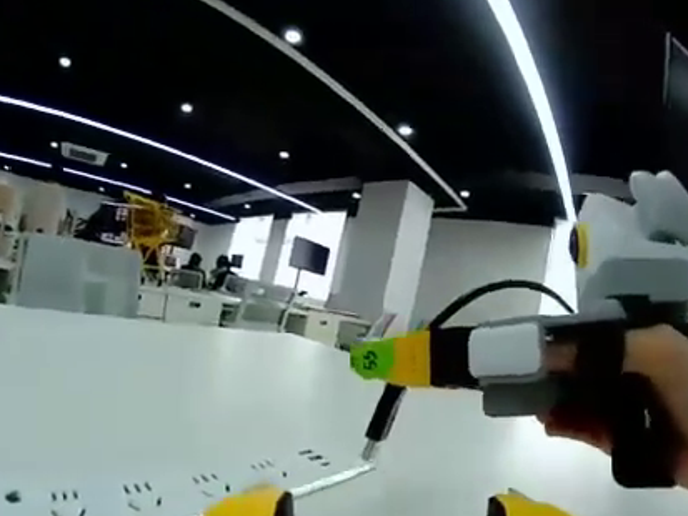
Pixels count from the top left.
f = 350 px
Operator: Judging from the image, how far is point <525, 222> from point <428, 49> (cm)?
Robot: roughly 305.2 cm
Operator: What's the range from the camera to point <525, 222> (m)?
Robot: roughly 4.466 m
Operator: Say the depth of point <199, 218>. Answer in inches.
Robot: roughly 247.8 in
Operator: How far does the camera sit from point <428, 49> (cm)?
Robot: roughly 235.1 cm
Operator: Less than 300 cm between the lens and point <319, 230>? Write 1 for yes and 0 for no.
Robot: 0
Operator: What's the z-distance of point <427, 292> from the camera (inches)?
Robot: roughly 202.7 in
